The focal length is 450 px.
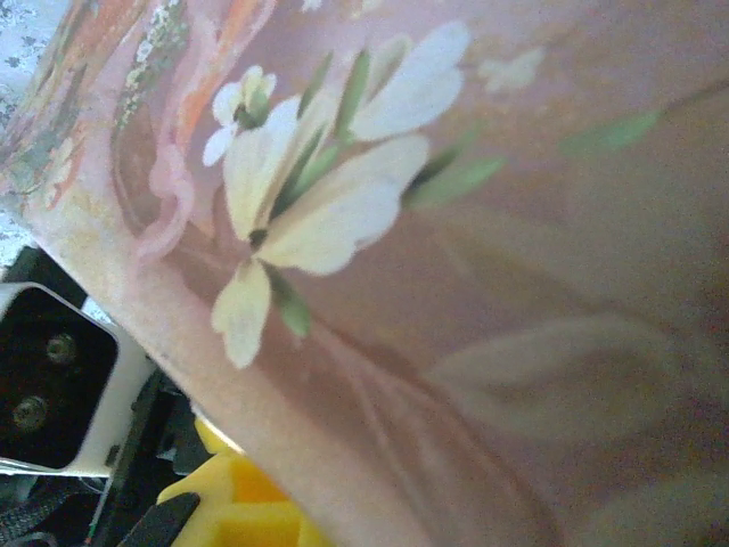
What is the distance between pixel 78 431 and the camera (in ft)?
0.44

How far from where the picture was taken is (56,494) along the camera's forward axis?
180 mm

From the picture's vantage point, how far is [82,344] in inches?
5.22

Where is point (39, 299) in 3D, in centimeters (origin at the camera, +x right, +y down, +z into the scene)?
(-8.8, 0.7, 11.9)

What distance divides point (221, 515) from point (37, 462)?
9.7 cm

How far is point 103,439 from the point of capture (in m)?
0.14

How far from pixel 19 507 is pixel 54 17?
1.950 feet

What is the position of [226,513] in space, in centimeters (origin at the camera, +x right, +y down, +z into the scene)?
(-1.9, 3.2, 5.9)

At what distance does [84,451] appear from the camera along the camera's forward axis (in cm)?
13.7

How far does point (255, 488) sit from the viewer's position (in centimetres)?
6.6

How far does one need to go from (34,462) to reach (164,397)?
0.128 feet

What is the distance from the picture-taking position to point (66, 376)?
12.9cm

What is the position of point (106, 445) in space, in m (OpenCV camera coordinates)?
(-0.085, 0.056, 0.144)

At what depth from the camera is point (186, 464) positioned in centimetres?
13.6

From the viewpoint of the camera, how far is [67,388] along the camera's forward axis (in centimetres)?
13.0
